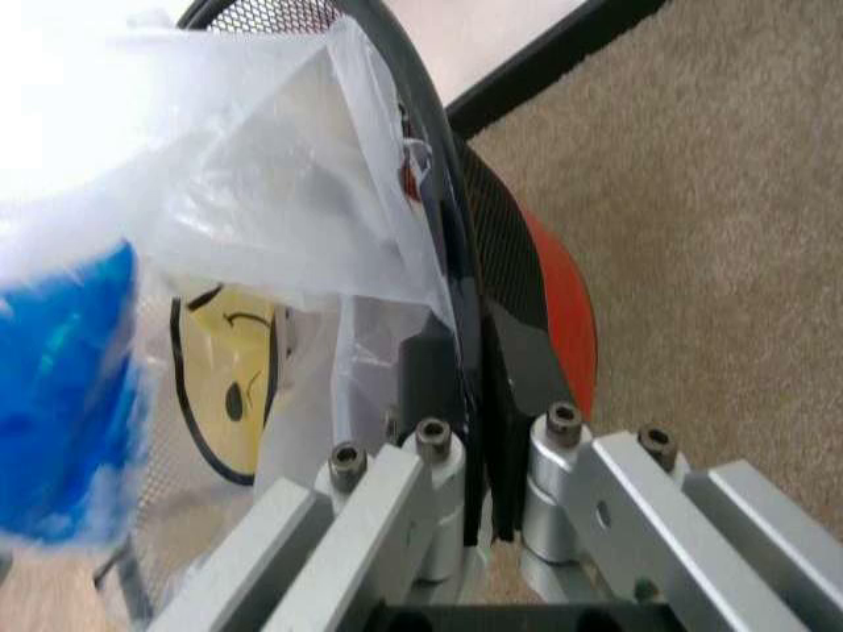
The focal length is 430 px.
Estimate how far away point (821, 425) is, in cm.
28.9
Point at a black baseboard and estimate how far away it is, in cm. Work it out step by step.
Position in the image: (584, 32)
Endpoints: (540, 37), (564, 72)
Apparent size = √((564 − 540)² + (72 − 37)²) = 42 px
Real size ≈ 4.3 cm
Depth = focal length × real size ÷ apparent size = 430 × 4.3 ÷ 42 = 44.0 cm
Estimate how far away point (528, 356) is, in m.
0.107
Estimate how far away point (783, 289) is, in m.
0.323
